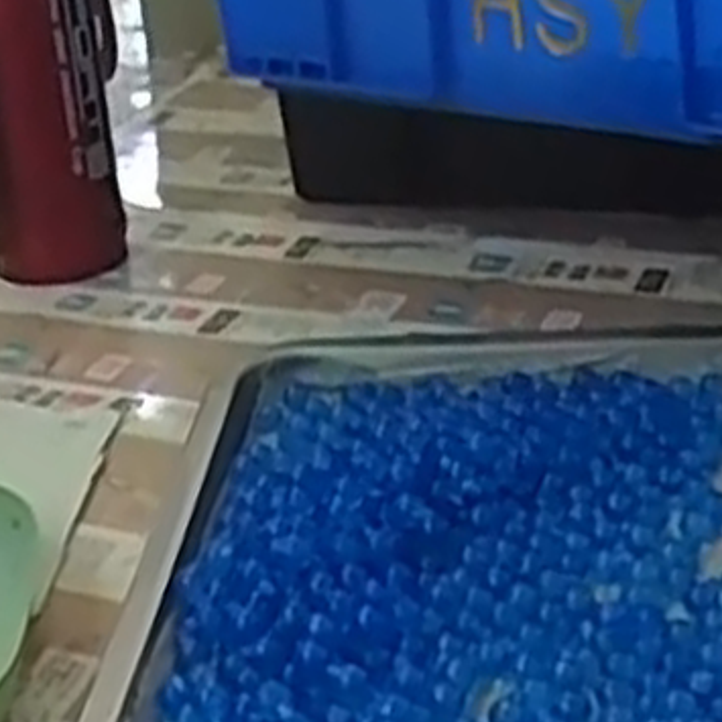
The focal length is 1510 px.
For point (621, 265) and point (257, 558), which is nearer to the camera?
point (257, 558)

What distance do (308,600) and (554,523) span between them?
0.099m

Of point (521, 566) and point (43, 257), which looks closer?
point (521, 566)

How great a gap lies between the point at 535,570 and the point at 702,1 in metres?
0.248

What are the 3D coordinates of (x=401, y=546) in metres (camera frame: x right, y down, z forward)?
(0.014, 0.064, 0.529)

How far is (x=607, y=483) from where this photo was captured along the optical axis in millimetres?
567

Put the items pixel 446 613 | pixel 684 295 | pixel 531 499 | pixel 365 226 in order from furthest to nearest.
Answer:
pixel 365 226 > pixel 684 295 > pixel 531 499 > pixel 446 613

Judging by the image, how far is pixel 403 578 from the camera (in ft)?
1.692

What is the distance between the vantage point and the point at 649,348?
2.054 ft

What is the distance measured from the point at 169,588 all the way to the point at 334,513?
0.206ft

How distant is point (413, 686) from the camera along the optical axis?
1.574 ft

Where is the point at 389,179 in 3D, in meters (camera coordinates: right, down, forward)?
(0.016, -0.103, 0.855)

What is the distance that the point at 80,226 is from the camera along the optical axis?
783 mm

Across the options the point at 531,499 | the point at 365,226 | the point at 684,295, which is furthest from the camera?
the point at 365,226

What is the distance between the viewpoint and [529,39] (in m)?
0.667

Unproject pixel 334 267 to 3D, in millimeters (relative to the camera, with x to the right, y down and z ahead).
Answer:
(-14, -49, 785)

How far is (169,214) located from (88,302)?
115 millimetres

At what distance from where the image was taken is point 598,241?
775mm

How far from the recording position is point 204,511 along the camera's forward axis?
0.568 m

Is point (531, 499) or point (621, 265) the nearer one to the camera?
point (531, 499)

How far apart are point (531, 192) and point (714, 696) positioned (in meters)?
0.415

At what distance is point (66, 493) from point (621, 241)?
32.4 centimetres

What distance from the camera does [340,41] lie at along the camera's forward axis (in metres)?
0.717
